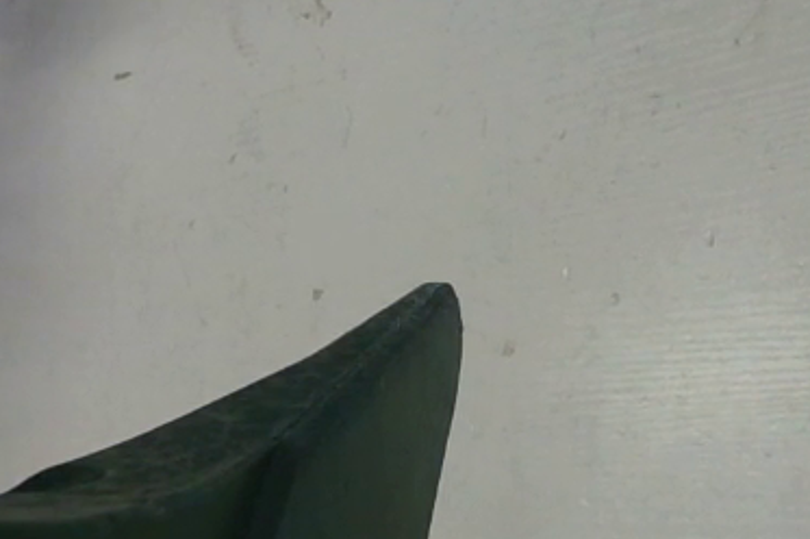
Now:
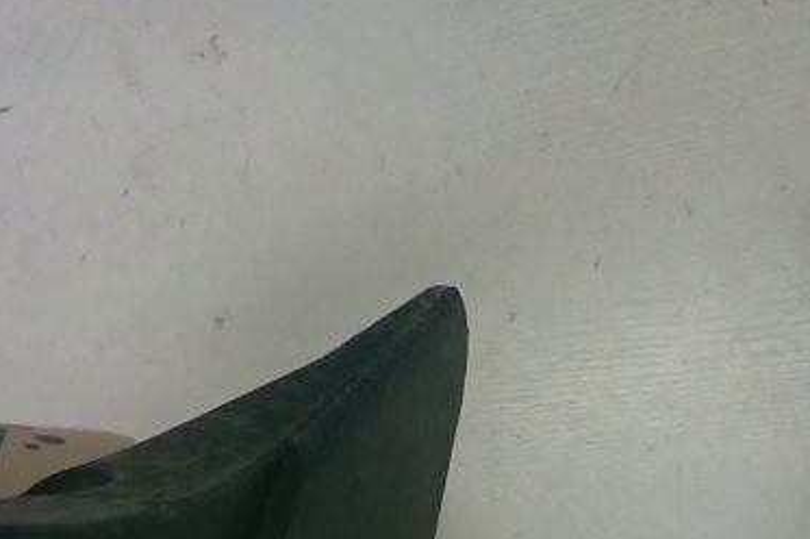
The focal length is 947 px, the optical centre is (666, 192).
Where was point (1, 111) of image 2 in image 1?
[121, 77]
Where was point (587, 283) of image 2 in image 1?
[700, 263]
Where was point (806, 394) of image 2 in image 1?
out of view
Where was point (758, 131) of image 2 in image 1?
out of view
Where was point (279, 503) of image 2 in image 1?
on the gripper
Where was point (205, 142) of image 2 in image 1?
[308, 106]
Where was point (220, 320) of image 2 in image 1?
[318, 293]
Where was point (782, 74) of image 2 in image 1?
out of view
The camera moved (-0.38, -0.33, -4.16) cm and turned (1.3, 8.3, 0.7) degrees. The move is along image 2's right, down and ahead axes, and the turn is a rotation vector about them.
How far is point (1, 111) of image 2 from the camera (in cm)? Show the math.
Same point in image 1: (121, 77)
Lens distortion: too large to triangulate
Depth by eye ~ 45.8 cm
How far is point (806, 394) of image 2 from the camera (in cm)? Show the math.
Same point in image 1: out of view, so can't triangulate
Depth by eye ~ 31.0 cm
